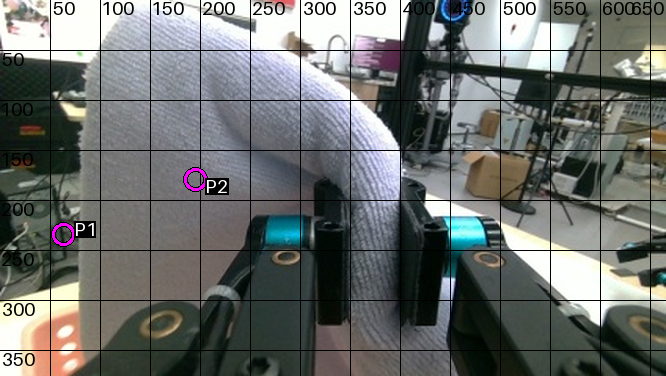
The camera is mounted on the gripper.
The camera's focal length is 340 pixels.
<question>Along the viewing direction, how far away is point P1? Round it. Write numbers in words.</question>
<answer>One hundred forty-two centimetres</answer>
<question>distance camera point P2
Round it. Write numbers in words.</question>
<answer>Ten centimetres</answer>
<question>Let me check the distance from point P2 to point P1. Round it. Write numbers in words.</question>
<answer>One hundred seventy-one centimetres</answer>
